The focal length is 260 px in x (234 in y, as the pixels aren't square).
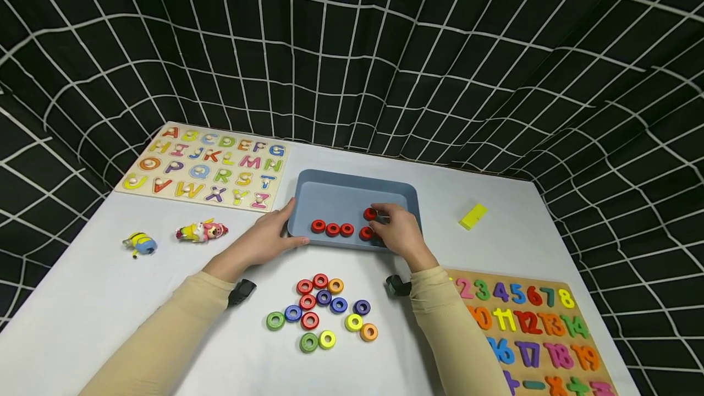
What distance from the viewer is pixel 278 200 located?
56.0cm

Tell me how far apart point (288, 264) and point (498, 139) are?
0.59 metres

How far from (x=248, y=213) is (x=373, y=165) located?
32.1cm

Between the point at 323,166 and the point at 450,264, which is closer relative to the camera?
the point at 450,264

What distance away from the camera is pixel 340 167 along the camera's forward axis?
62.8cm

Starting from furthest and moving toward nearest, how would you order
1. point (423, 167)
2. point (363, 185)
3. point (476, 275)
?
point (423, 167) > point (363, 185) > point (476, 275)

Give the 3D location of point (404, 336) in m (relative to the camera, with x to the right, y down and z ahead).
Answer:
(0.100, 0.263, 0.447)

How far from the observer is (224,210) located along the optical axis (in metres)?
0.52

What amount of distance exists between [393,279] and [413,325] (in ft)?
0.29

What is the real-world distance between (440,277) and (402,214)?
0.13 metres

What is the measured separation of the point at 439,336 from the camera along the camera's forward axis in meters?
0.37

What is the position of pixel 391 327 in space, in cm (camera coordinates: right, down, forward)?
(7.9, 24.8, 45.1)

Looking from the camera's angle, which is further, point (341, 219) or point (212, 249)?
point (341, 219)

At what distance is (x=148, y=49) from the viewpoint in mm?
501

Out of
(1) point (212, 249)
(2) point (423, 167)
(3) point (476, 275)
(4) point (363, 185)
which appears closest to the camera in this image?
(1) point (212, 249)

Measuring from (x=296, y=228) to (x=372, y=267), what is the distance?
0.17m

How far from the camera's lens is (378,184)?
2.037 ft

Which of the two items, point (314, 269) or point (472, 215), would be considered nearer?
point (314, 269)

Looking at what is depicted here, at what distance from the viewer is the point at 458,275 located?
0.52 metres

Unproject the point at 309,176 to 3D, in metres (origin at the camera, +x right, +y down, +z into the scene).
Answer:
(-0.083, -0.055, 0.601)

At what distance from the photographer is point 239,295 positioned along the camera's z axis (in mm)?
411

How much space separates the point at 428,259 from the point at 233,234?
1.164ft

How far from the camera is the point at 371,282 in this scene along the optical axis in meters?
0.49
